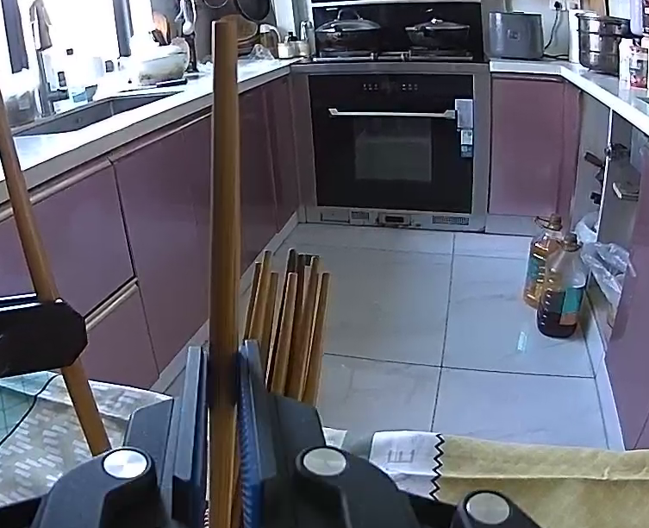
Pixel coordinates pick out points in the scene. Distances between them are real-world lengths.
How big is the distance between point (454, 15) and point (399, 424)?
6.028 ft

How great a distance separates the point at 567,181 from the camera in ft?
6.867

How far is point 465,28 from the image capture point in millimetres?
2185

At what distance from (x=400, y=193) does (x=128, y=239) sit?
1.483m

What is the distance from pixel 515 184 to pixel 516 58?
0.548 meters

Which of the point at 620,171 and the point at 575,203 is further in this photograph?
the point at 575,203

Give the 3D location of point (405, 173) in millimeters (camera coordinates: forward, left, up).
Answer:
(2350, -372, 398)

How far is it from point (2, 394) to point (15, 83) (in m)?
1.297

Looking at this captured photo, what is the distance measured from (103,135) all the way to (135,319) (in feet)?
1.514

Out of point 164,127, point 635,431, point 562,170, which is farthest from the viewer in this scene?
point 562,170

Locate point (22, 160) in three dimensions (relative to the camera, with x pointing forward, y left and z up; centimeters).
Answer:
(90.3, 58.6, 20.3)

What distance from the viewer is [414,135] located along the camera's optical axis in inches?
88.77

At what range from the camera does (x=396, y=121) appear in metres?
2.250

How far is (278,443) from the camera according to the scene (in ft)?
0.285

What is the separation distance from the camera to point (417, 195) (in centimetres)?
238.2

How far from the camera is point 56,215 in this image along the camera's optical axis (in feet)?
3.053

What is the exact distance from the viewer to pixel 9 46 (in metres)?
1.457

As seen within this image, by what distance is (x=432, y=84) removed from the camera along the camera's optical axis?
2.133 metres

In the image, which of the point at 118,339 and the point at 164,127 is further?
the point at 164,127

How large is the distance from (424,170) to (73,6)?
5.448 feet

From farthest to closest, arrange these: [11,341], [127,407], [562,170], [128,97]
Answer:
[562,170], [128,97], [127,407], [11,341]

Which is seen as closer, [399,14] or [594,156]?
[594,156]

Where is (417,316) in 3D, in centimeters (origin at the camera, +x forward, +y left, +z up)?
(182.6, -32.7, -18.1)
